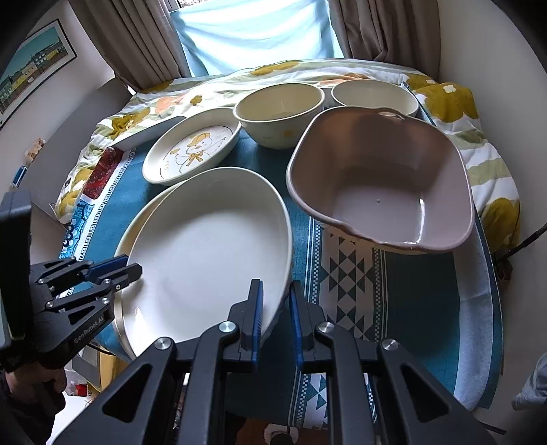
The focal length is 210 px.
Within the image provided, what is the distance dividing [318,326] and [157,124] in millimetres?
460

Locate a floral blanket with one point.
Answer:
(444,99)

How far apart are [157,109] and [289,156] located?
44.68 inches

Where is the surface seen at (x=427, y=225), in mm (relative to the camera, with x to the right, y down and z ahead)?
(144, -8, 159)

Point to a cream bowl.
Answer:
(278, 116)

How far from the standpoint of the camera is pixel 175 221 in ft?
0.655

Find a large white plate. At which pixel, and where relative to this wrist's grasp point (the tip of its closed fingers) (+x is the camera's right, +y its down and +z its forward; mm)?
(204, 246), offset (-63, -25, 51)

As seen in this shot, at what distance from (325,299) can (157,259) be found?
164 millimetres

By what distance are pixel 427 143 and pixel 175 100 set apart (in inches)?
48.19

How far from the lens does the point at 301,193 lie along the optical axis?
0.146 meters

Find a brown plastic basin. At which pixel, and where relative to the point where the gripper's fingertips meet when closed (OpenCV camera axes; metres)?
(379, 181), offset (0.112, -0.092, 0.071)

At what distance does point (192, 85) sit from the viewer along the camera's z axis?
1.052m

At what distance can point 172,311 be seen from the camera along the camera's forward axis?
0.504 ft

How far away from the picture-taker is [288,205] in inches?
8.49

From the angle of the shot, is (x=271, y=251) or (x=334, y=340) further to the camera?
(x=271, y=251)

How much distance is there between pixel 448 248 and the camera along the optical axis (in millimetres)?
95

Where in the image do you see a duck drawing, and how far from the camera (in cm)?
(191,151), 30.4 cm

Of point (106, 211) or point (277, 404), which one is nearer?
point (277, 404)

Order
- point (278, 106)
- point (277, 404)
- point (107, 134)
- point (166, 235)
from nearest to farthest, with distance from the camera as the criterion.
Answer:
point (277, 404) < point (166, 235) < point (278, 106) < point (107, 134)

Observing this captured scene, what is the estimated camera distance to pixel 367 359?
6.2 centimetres

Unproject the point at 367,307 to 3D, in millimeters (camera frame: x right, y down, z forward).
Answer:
(75, 59, 150)

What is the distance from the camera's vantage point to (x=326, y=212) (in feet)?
0.618
